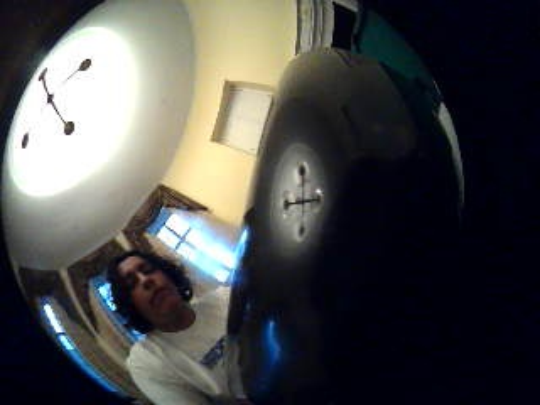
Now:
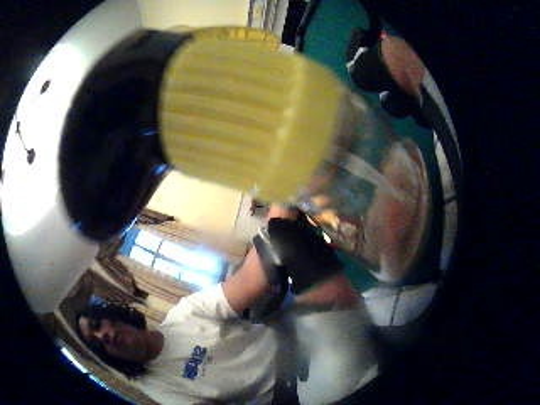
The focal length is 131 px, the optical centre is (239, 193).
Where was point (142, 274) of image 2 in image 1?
[164, 255]
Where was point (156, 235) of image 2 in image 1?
[186, 221]
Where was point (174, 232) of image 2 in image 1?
[204, 221]
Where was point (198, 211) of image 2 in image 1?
[231, 206]
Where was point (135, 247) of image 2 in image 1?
[164, 228]
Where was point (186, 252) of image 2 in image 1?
[211, 243]
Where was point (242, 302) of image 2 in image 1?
hidden
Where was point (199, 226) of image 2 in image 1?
[230, 221]
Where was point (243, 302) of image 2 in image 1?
hidden
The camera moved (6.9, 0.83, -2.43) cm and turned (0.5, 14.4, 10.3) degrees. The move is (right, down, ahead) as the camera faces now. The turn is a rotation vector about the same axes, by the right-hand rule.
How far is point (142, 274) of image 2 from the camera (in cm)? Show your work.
Match in image 1: (164, 255)
Lens distortion: too large to triangulate
Depth ≈ 185.5 cm
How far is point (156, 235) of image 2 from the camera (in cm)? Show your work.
Match in image 1: (186, 221)
Lens distortion: too large to triangulate
Depth ≈ 228.5 cm
